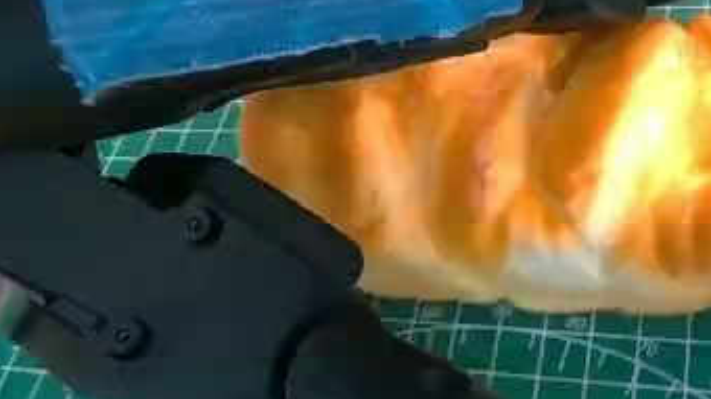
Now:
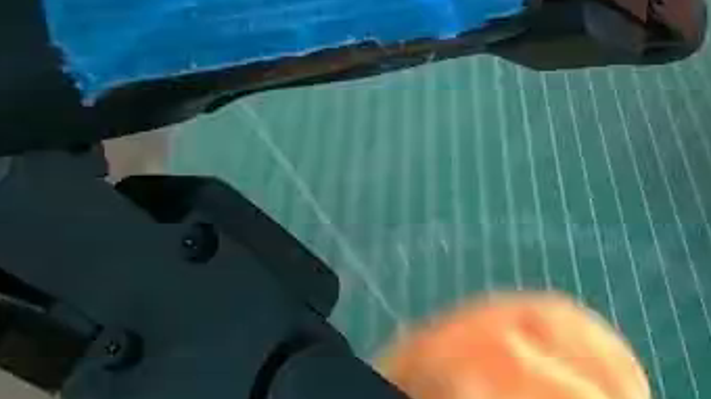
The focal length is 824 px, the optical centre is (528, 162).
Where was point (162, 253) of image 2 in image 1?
on the gripper
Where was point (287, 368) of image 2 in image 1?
on the gripper
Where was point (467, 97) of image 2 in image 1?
hidden
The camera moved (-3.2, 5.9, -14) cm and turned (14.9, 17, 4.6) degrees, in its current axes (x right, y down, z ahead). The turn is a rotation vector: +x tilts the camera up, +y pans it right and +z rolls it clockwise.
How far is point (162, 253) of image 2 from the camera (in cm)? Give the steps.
In image 1: it moves with the camera, so can't triangulate
Depth ≈ 7.7 cm
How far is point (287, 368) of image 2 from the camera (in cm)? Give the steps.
In image 1: it moves with the camera, so can't triangulate
Depth ≈ 8.6 cm
